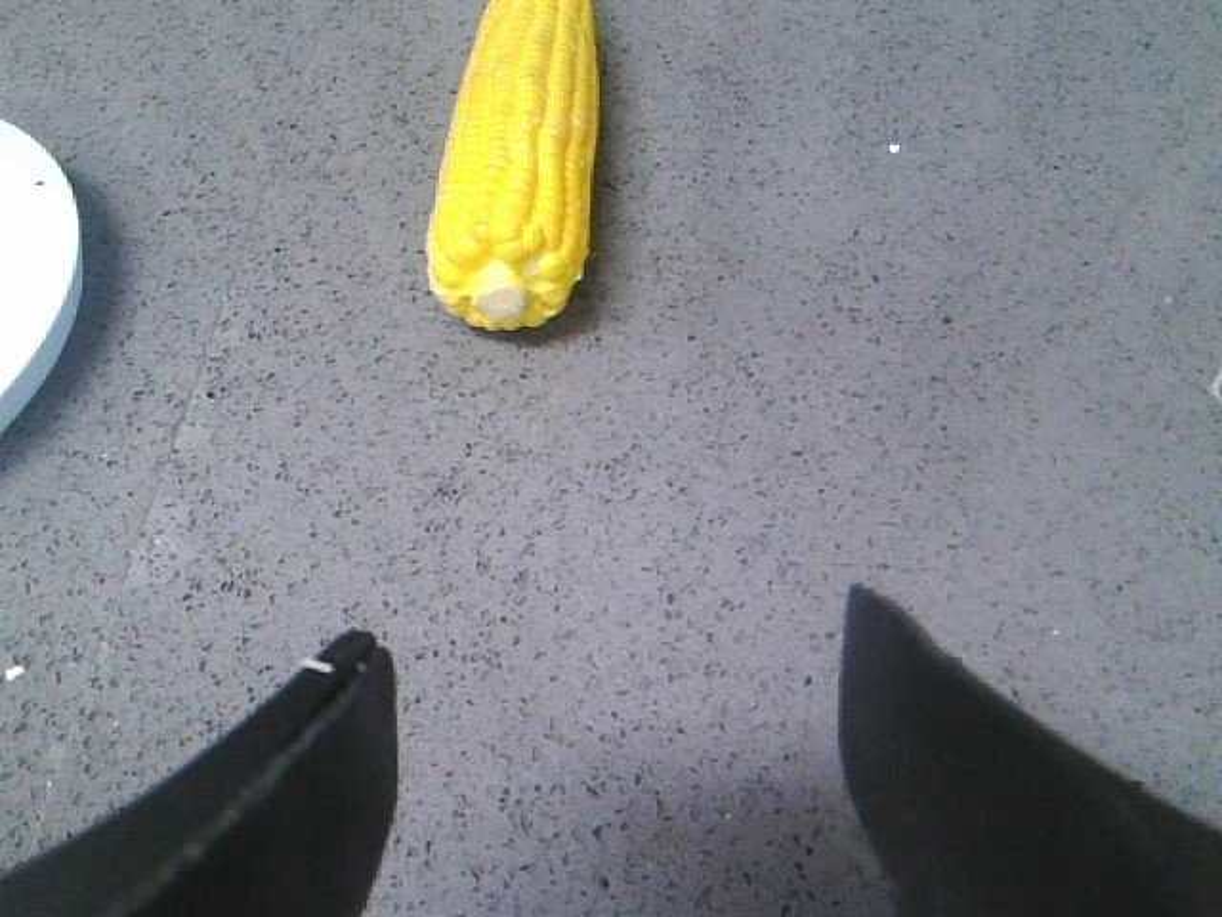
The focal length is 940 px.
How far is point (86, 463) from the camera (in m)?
0.278
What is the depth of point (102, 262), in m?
0.320
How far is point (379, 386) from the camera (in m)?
0.293
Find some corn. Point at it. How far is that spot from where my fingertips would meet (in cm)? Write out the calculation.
Where the fingertips would meet: pixel (629, 694), depth ≈ 11.7 cm
Corn: pixel (510, 214), depth ≈ 26.7 cm
Forward = object depth − fingertip depth = 26.7 − 11.7 = 15.0 cm
Right of the fingertips ≈ -3.0 cm
Down from the fingertips ≈ -9.5 cm
Distance = √(forward² + right² + down²) = √(15.0² + (-3.0)² + (-9.5)²) = 18.0 cm
